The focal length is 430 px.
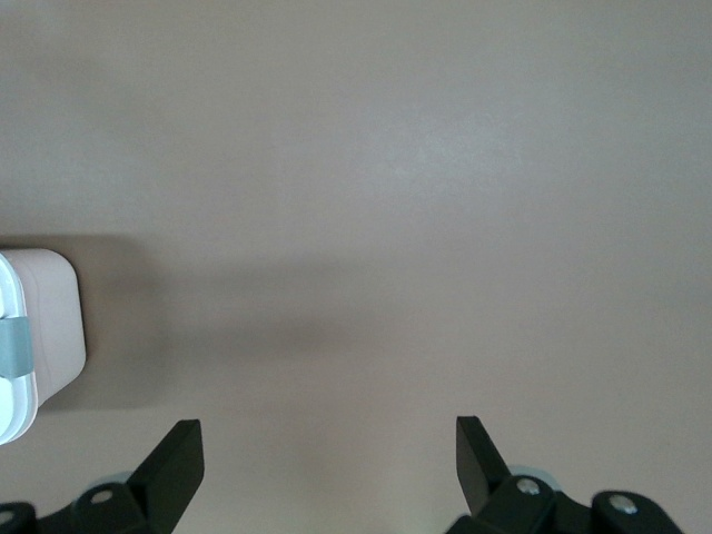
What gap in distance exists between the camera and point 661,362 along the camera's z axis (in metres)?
0.603

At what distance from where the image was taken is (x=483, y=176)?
1.875 feet

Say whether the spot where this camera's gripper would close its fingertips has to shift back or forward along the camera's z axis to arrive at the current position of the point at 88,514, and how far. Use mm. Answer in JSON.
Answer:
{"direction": "back", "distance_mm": 67}

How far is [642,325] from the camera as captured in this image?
23.45 inches

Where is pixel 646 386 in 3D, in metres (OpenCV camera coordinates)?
(0.411, 0.168, 0.609)

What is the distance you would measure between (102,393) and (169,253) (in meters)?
0.240

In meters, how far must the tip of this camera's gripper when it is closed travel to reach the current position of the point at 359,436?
0.505

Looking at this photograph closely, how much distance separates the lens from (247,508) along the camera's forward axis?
2.151 ft

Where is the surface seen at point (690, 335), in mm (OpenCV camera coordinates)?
(464, 93, 596)

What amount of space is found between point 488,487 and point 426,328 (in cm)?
49.5

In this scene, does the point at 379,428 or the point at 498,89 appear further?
the point at 379,428

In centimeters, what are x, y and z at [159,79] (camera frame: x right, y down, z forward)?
(-26.3, -25.0, 56.4)

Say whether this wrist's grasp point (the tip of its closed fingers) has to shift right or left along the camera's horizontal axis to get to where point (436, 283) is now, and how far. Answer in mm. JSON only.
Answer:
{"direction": "right", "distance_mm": 118}

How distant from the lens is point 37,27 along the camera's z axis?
558 millimetres

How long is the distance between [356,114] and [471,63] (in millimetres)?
160

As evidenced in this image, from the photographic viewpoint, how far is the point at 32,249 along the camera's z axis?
22.01 inches

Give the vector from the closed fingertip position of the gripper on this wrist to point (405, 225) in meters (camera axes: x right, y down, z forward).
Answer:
(0.074, -0.119, 0.420)

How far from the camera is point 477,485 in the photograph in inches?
4.94

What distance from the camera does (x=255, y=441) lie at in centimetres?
63.8

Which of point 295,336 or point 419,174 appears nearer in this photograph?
point 419,174

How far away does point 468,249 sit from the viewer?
58.7 centimetres

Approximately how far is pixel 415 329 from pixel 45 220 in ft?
1.773

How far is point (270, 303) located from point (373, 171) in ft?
0.754

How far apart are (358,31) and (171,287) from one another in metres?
0.427
